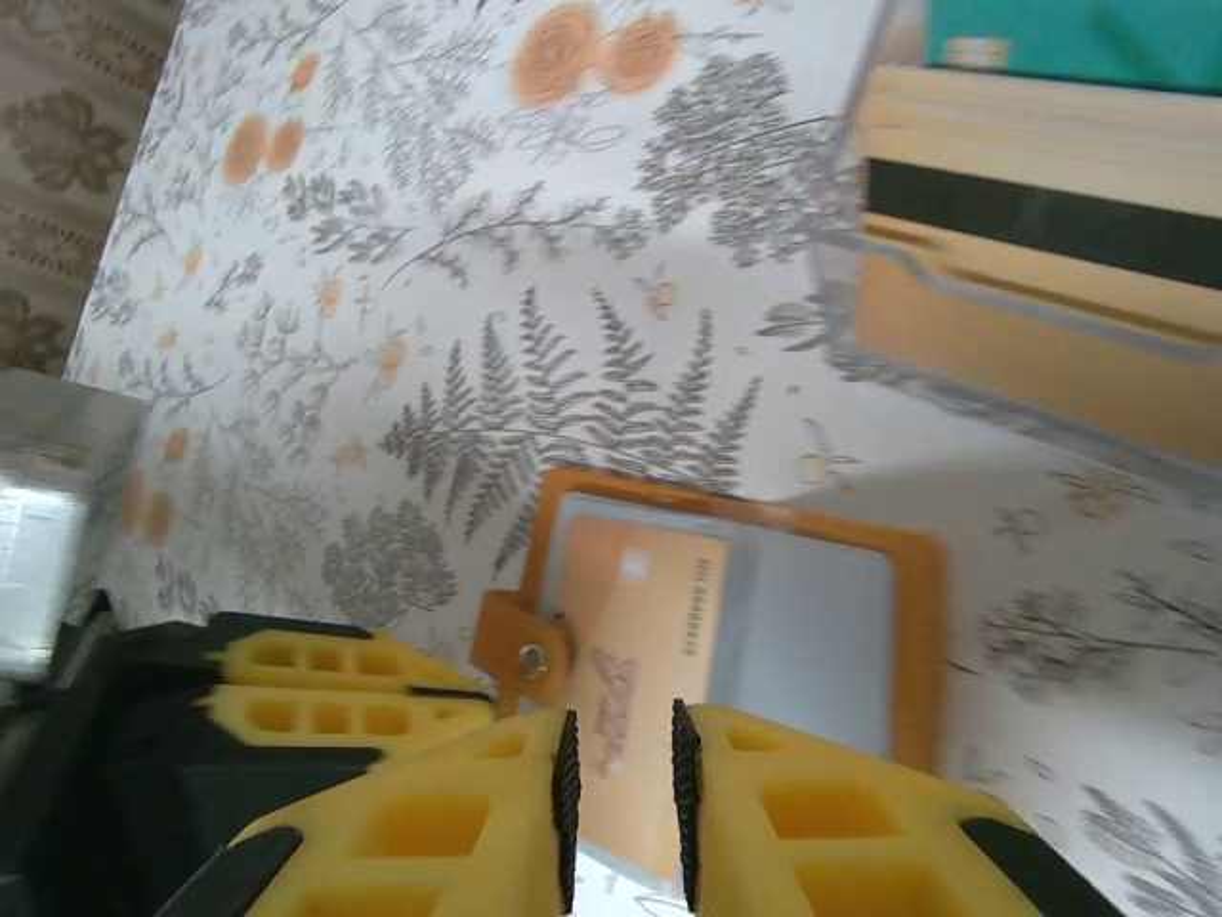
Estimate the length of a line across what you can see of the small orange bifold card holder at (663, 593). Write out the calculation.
Physical span ~ 13.1 cm
Opposite edges: (472, 649), (937, 736)
Span in the image = sqrt((937 - 472)**2 + (736 - 649)**2) = 473 px
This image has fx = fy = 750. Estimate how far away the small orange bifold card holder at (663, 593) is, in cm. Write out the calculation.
Depth = focal length * physical span / span in the image = 750 * 13.1 / 473 = 20.8 cm
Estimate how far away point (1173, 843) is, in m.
0.14
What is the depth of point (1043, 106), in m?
0.13
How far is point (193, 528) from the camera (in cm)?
36.5
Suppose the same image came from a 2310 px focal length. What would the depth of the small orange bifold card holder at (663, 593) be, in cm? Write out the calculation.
Depth = focal length * physical span / span in the image = 2310 * 13.1 / 473 = 64.0 cm
